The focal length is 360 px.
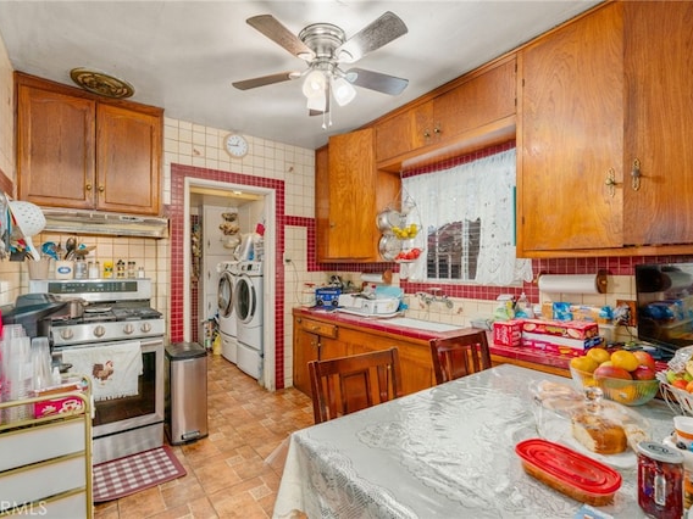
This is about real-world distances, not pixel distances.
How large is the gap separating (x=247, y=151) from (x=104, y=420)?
2440mm

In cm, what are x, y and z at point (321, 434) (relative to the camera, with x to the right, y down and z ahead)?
(-7, 50, 103)

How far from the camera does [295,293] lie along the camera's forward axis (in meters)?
3.67

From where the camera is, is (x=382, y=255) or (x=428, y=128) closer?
(x=428, y=128)

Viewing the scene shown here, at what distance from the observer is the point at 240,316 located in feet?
13.2

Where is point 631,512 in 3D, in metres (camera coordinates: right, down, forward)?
(0.56, 0.50, 0.71)

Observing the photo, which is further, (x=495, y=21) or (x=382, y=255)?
(x=382, y=255)

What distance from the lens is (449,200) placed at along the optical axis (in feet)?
9.34

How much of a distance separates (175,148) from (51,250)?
120 cm

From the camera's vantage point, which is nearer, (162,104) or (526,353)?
(526,353)

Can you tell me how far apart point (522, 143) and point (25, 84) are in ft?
10.3

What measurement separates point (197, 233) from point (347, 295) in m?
2.98

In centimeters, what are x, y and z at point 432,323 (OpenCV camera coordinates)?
(68, 51, 286)

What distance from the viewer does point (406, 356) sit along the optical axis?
2.44 metres

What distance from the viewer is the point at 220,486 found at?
206 centimetres

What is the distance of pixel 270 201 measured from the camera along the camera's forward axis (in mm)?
3545

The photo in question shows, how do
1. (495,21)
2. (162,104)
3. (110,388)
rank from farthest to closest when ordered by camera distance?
(162,104) → (110,388) → (495,21)

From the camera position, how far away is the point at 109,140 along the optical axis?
2.59 m

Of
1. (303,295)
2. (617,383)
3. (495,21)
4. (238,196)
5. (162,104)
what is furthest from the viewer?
(238,196)

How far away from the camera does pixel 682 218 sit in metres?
1.47

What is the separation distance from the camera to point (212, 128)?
10.5 feet

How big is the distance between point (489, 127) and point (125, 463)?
3118mm

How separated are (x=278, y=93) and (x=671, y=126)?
2.21 m
